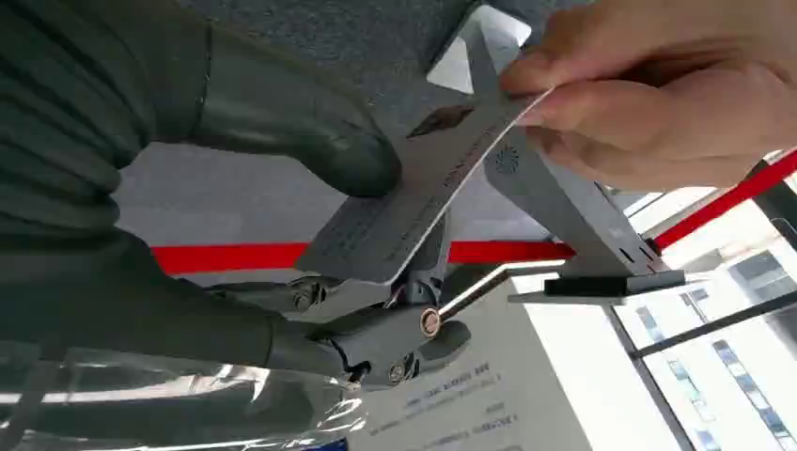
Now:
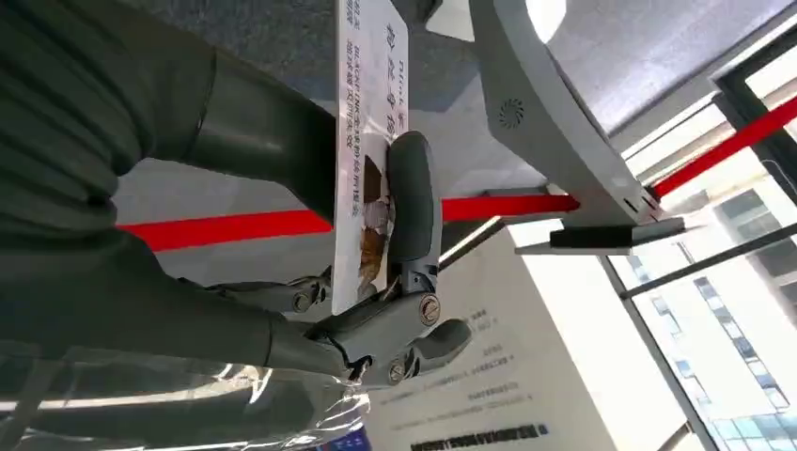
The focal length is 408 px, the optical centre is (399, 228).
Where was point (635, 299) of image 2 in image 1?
[647, 359]
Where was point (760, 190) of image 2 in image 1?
[776, 252]
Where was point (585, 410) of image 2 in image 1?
out of view
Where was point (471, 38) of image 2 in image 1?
[470, 90]
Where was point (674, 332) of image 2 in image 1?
[694, 399]
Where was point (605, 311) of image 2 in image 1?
[613, 367]
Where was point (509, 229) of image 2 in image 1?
[513, 280]
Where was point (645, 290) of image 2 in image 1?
[658, 350]
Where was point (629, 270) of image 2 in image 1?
[641, 329]
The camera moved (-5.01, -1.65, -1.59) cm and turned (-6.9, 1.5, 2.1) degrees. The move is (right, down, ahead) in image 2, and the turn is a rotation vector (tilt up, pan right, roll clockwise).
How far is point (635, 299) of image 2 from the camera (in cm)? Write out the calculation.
Match in image 1: (647, 359)
Lens distortion: small
Corrected for the turn = (647, 359) rotated by (6.9, -1.5, -2.1) degrees = (629, 297)
Disparity in x = 629 − 635 = -6 px, too small to triangulate
Estimated depth ≈ 338.3 cm
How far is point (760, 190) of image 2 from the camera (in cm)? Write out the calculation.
Match in image 1: (776, 252)
Lens distortion: small
Corrected for the turn = (776, 252) rotated by (6.9, -1.5, -2.1) degrees = (757, 189)
Disparity in x = 757 − 760 = -3 px, too small to triangulate
Estimated depth ≈ 275.4 cm
